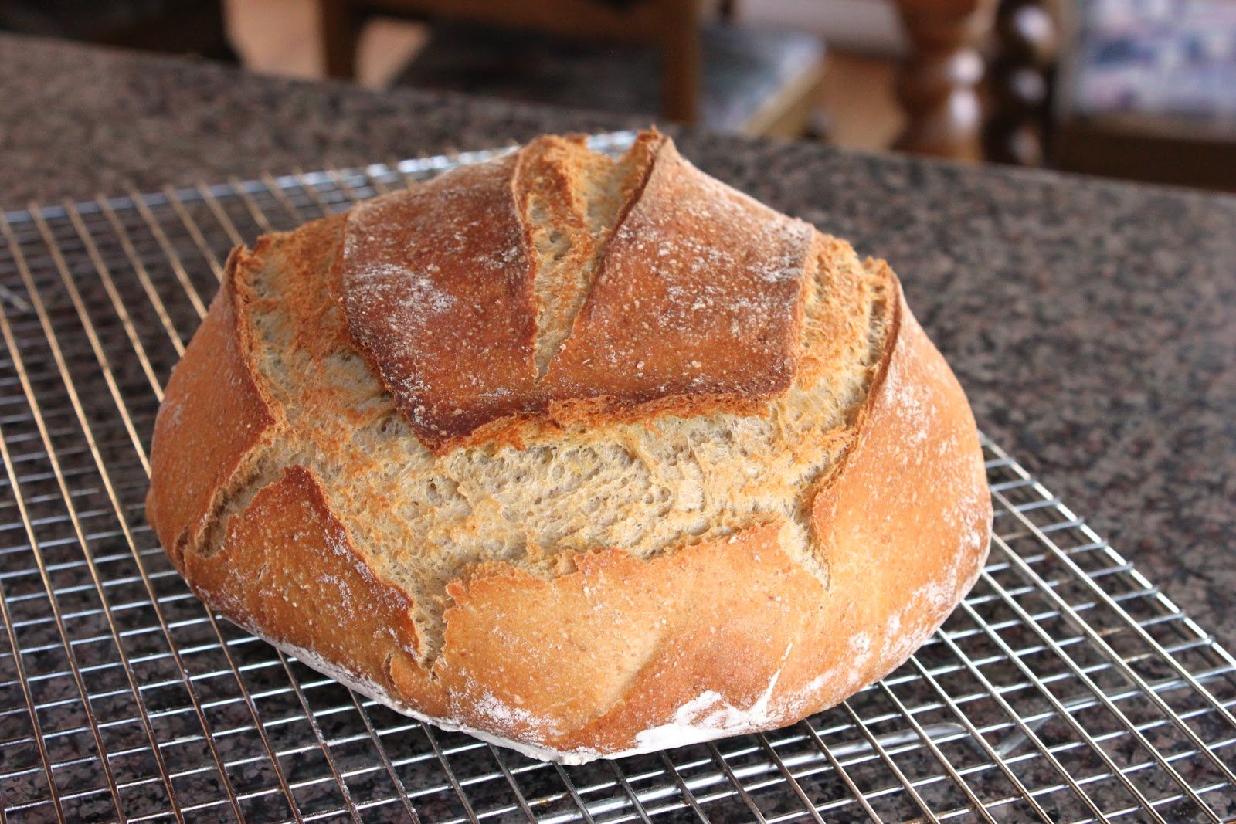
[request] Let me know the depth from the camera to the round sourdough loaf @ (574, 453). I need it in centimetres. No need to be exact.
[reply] around 54 centimetres
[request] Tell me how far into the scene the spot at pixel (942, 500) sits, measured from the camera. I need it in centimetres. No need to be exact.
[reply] around 56 centimetres
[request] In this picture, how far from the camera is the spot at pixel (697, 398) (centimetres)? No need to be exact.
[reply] around 53 centimetres
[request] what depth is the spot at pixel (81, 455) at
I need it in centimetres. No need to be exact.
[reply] around 66 centimetres
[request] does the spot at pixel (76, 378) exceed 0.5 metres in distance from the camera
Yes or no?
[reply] yes
